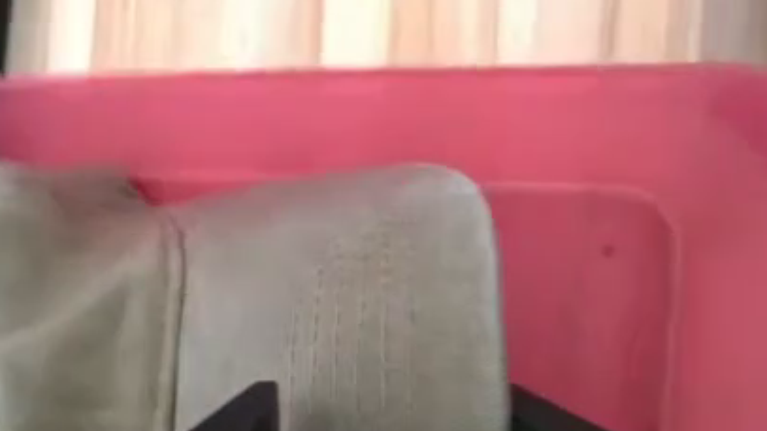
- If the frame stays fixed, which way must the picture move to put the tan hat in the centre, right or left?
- right
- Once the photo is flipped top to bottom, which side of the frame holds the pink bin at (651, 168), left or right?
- right
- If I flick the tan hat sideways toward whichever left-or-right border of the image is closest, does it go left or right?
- left
